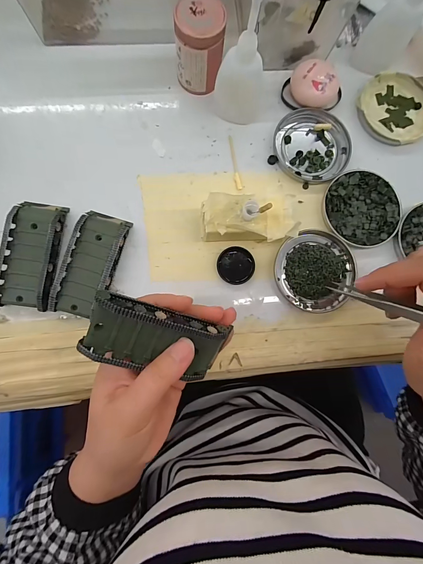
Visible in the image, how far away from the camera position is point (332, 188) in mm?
277

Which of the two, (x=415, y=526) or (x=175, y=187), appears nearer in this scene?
(x=415, y=526)

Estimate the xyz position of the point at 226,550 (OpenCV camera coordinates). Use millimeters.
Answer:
(9, 159, 172)

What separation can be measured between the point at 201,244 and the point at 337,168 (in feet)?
0.537

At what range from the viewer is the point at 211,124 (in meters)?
0.289

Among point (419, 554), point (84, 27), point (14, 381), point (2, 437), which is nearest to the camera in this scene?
point (419, 554)

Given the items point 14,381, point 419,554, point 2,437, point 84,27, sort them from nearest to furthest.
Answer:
1. point 419,554
2. point 14,381
3. point 84,27
4. point 2,437

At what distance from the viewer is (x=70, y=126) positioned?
280 millimetres

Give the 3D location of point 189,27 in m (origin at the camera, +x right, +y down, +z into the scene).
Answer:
(-0.018, -0.212, 0.229)

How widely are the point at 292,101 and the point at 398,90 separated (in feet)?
0.411

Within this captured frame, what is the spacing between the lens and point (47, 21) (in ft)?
0.926

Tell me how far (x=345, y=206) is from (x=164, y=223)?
182 millimetres

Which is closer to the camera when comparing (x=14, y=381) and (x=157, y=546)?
(x=157, y=546)

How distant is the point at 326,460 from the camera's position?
0.233 metres

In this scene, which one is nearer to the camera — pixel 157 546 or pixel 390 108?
pixel 157 546

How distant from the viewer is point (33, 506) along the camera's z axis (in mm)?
230

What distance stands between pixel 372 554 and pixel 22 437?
1.381 ft

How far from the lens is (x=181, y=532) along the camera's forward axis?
18.1 cm

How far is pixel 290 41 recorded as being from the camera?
0.901ft

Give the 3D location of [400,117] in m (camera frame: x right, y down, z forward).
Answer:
(0.207, -0.180, 0.304)

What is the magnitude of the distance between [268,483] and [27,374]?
217 mm

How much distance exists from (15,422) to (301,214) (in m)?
0.432

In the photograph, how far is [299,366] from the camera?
0.886 feet
